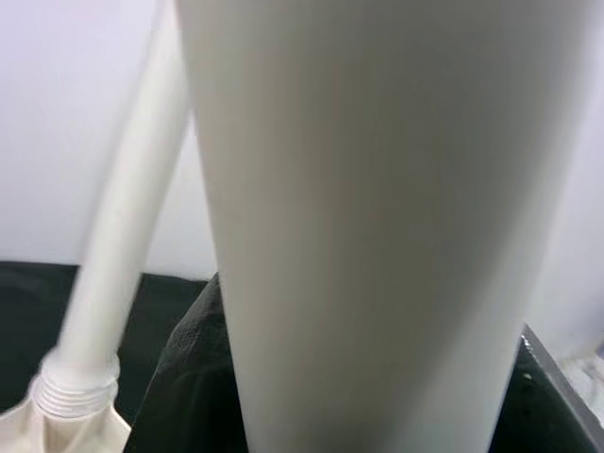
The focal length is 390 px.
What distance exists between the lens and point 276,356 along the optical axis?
0.198 ft

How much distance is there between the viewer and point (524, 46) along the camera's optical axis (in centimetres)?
5.2

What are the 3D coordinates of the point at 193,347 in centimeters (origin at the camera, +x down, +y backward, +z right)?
(2.1, -6.6, -1.9)

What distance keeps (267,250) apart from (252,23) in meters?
0.031

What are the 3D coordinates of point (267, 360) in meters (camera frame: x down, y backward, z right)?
(0.022, -0.062, -0.006)

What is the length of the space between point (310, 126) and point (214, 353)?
0.042 metres

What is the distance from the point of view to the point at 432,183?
46 millimetres

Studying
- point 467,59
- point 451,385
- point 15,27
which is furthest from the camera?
point 15,27

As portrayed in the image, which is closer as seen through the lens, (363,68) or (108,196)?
(363,68)

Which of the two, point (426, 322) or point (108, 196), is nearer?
point (426, 322)

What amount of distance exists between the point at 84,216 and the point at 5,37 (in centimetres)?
18.0

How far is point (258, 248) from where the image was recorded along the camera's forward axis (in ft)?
0.176

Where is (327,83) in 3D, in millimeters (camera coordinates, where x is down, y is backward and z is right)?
(-17, -46, 3)

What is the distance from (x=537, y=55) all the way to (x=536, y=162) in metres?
0.032

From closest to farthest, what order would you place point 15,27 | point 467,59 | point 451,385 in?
point 467,59, point 451,385, point 15,27

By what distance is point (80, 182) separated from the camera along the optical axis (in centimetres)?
41.0

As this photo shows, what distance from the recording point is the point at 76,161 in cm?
40.1

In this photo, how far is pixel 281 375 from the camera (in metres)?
0.061

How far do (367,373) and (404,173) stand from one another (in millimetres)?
30

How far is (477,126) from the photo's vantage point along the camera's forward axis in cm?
4.4

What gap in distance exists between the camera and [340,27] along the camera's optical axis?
48 mm

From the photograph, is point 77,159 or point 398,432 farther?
point 77,159
